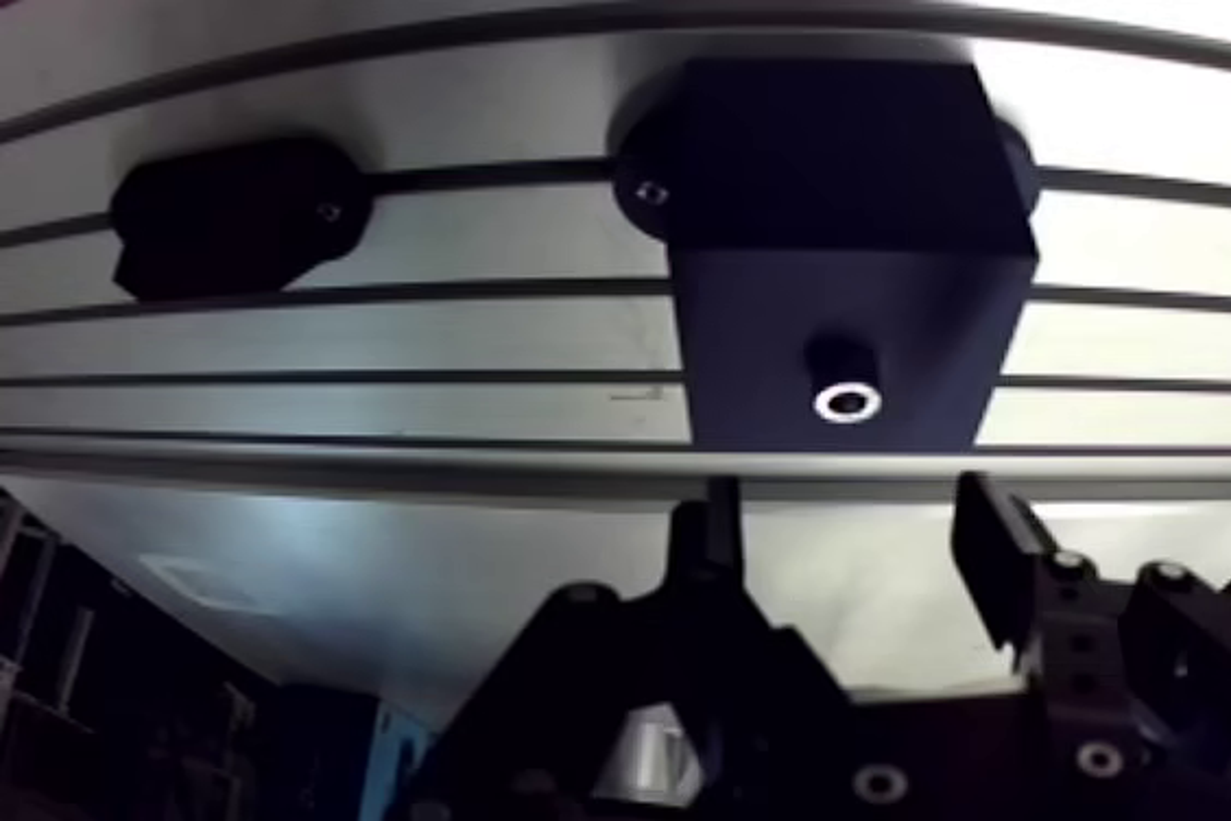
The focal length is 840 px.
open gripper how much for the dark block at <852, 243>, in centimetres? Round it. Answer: 7 centimetres
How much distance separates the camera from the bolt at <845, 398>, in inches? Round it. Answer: 7 inches
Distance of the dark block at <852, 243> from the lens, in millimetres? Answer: 158 millimetres
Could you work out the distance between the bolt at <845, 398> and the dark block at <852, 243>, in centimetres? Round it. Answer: 4 centimetres
